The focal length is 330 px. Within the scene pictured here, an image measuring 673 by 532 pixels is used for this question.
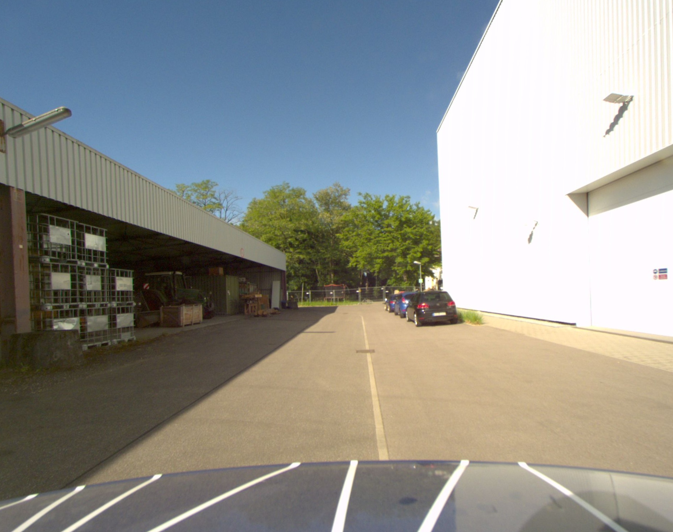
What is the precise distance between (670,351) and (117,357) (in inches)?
521

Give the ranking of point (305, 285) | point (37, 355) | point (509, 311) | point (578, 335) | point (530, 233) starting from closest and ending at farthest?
point (37, 355) → point (578, 335) → point (530, 233) → point (509, 311) → point (305, 285)

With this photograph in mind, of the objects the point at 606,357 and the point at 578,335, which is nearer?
the point at 606,357

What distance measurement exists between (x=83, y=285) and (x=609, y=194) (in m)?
15.2

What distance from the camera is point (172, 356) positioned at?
8947 millimetres

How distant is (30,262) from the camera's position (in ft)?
26.7

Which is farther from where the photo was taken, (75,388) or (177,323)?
(177,323)

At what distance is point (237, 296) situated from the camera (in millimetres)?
25264

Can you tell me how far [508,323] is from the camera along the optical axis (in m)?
13.4

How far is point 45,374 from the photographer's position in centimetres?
687

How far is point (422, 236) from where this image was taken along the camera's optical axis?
4536 centimetres

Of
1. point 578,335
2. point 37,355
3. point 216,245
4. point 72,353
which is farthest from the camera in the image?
point 216,245

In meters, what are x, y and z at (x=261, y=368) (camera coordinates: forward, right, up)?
(7.28, -1.67, -2.30)

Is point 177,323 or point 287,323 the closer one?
point 177,323

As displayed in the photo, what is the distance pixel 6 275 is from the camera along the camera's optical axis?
24.7 feet

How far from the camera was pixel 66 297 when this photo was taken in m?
9.03

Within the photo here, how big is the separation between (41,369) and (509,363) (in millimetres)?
9731

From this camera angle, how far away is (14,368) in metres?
6.85

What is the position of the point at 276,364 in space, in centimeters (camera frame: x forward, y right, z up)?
(761, -139, -233)

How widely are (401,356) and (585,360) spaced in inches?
158

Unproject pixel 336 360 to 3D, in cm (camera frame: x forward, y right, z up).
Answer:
(809, 2, -240)

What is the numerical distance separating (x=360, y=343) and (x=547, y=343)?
5.52 metres

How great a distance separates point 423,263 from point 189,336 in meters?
32.8
